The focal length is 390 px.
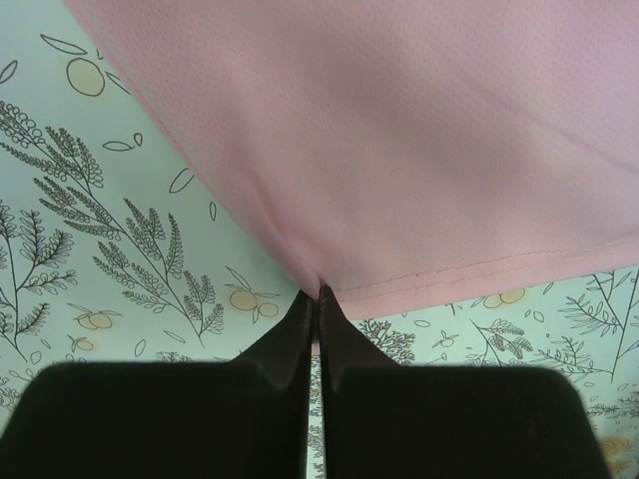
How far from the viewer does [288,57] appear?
0.098m

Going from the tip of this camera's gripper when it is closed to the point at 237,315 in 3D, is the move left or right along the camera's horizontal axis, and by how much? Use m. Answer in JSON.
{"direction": "left", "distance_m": 0.032}

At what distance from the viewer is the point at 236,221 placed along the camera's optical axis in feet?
0.422

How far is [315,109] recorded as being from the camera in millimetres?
107

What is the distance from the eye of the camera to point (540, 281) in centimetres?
14.9

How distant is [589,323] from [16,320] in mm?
242

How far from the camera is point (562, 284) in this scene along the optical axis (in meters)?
0.154

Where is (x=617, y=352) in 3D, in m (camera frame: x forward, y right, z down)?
(0.187, 0.143, 0.052)

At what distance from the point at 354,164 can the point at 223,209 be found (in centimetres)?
4.4

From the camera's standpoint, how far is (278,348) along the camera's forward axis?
0.086 meters

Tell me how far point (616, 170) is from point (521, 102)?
4.2cm

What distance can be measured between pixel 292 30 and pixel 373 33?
2.0cm

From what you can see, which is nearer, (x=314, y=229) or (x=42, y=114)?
(x=42, y=114)

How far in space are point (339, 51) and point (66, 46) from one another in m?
0.066

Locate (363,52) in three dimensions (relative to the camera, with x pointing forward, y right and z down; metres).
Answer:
(0.097, 0.011, -0.047)

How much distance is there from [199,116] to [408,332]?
0.121 m

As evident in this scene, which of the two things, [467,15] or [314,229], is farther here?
[314,229]

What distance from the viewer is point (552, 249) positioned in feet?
0.459

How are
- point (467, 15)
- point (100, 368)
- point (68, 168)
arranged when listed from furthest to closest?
point (68, 168) → point (467, 15) → point (100, 368)

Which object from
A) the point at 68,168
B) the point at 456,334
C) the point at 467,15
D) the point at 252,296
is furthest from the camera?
the point at 456,334

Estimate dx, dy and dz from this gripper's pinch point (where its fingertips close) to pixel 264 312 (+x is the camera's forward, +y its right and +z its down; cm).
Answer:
(0.9, -2.1, 0.9)

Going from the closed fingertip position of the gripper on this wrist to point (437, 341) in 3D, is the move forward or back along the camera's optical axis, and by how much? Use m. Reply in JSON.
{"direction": "forward", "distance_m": 0.026}

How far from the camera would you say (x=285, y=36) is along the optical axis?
9.4 centimetres

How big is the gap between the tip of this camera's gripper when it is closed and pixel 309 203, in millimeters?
40

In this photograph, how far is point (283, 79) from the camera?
0.101 m

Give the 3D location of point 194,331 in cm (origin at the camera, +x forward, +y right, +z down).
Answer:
(16.5, -5.3, 3.7)

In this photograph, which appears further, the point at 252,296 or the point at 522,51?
the point at 252,296
